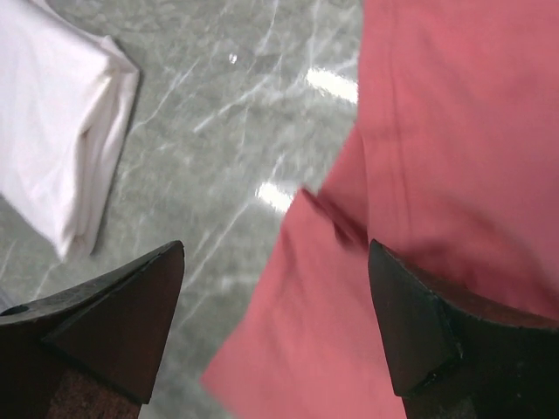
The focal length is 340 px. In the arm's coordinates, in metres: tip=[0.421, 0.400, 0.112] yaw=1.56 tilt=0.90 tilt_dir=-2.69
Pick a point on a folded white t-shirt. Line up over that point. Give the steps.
Folded white t-shirt: at (52, 131)
Going straight down, the gripper lands at: (328, 231)
Offset right in the image: about -0.292 m
Offset up in the image: about 0.077 m
Image right, in the arm's axes = (cos(yaw), sin(yaw)) = (cos(1.56), sin(1.56)) = (0.011, 1.000)
Image up, in the arm's axes = (-sin(yaw), cos(yaw)) = (-1.000, 0.011)
Move = offset right * image right + offset up * image up = -0.292 * (0.011, 1.000) + 0.077 * (-1.000, 0.011) = (-0.080, -0.291) m
Goal = tip + move = (0.421, 0.400) + (-0.080, -0.291) = (0.341, 0.109) m
Length of the move = sqrt((-0.080)^2 + (-0.291)^2) = 0.302 m
Lined up before moving (within 0.02 m)? 0.302 >= 0.02, so no
